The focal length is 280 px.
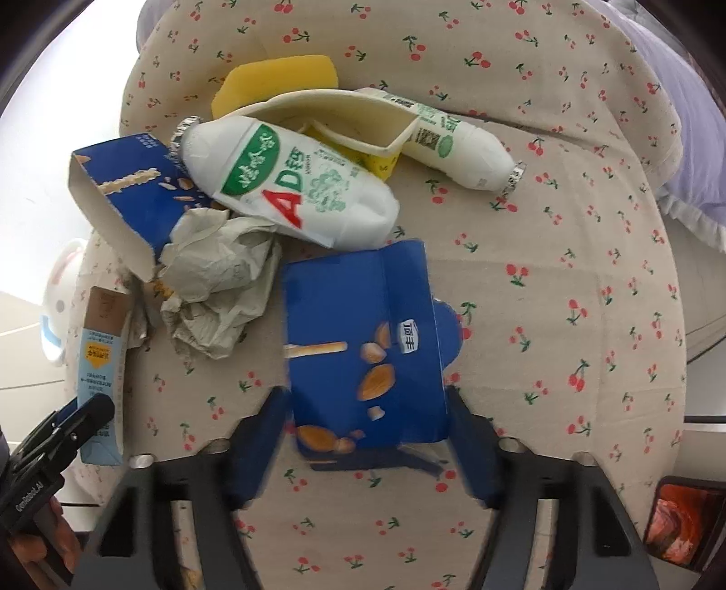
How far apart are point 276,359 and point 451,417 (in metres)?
0.091

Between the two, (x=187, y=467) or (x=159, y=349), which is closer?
(x=187, y=467)

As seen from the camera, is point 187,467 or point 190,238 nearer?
point 187,467

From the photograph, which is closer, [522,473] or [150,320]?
[522,473]

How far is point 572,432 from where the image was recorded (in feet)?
0.369

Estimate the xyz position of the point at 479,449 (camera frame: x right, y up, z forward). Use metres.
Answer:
(0.035, -0.040, 0.073)

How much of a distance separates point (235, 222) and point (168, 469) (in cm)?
9.6

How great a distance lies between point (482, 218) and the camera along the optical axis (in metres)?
0.143

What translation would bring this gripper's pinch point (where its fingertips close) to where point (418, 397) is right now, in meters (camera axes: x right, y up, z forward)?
(0.020, 0.005, -0.022)

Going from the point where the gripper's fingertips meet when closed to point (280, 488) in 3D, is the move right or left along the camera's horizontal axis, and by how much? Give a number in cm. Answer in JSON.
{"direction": "left", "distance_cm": 4.7}

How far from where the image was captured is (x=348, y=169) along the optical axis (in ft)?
0.384

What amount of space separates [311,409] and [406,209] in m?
0.117

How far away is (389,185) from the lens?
154 millimetres

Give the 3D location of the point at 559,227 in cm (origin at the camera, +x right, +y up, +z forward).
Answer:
(12.0, 5.6, 13.5)

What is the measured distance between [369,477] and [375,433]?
3.5 cm

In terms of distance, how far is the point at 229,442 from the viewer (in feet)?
0.245

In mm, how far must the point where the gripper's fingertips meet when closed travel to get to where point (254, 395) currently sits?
61

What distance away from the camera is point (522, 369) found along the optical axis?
0.124 meters

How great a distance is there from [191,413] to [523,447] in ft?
0.565

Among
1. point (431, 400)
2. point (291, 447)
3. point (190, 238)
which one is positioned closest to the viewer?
point (190, 238)

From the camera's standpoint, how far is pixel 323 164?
0.370 ft

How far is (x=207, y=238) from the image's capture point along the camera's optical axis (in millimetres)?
90

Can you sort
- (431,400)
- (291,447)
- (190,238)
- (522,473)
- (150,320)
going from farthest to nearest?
(150,320), (291,447), (431,400), (190,238), (522,473)

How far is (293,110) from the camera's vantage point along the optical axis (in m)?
0.102

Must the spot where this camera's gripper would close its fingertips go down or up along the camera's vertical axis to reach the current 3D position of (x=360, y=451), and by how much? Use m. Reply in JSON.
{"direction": "down", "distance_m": 0.019}

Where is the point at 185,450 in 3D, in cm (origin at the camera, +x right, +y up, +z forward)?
(-11.4, -8.4, 13.7)

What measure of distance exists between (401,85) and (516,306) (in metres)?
0.159
